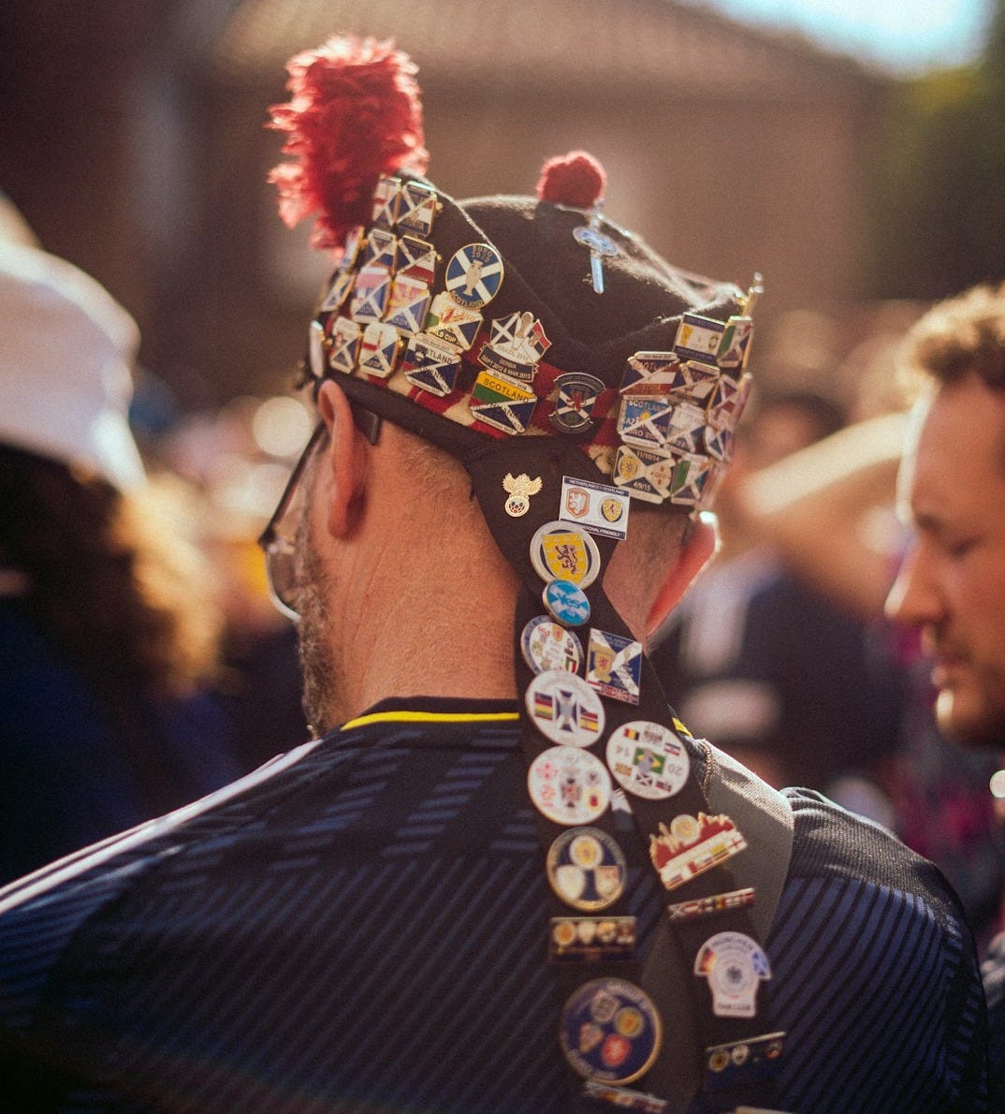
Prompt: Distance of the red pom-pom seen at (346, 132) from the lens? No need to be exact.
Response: About 80 centimeters.

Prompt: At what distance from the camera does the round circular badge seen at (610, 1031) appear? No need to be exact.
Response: About 65 centimeters.

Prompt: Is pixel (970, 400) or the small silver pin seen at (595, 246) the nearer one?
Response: The small silver pin seen at (595, 246).

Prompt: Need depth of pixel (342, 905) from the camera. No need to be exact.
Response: About 65 centimeters.

